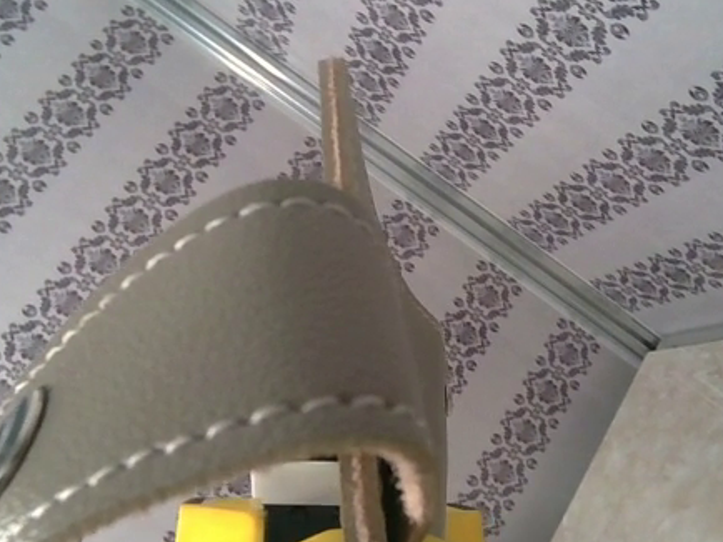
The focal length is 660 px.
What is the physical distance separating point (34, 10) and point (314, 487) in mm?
768

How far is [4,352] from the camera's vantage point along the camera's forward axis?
0.72m

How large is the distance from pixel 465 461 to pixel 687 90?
48.4 centimetres

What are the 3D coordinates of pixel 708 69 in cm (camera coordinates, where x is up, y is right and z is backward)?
(14.8, 25.6, -48.6)

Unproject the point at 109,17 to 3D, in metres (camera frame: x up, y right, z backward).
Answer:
(0.306, -0.306, -0.822)

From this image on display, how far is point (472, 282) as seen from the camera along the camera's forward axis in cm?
84.6

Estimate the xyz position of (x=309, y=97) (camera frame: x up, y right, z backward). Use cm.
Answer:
(21.4, -6.5, -83.4)

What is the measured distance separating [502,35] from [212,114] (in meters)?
0.39

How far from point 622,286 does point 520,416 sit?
0.672 ft

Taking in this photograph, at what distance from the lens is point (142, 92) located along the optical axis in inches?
31.96

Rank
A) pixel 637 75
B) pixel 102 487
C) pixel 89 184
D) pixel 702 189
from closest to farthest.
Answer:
pixel 102 487 < pixel 637 75 < pixel 702 189 < pixel 89 184

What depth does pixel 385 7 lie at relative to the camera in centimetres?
64.1

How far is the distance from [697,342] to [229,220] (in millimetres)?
793

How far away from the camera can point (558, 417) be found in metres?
0.83

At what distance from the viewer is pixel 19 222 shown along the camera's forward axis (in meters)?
0.75

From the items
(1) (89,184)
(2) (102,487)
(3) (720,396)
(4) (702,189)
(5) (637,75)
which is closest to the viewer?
(2) (102,487)

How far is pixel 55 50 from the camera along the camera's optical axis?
79.9cm

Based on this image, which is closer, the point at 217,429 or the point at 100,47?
the point at 217,429

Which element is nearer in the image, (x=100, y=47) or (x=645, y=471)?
(x=645, y=471)

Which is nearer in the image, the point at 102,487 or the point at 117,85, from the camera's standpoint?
the point at 102,487

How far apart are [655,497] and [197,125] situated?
0.66 meters

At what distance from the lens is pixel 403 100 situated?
0.75 m

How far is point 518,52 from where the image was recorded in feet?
1.93
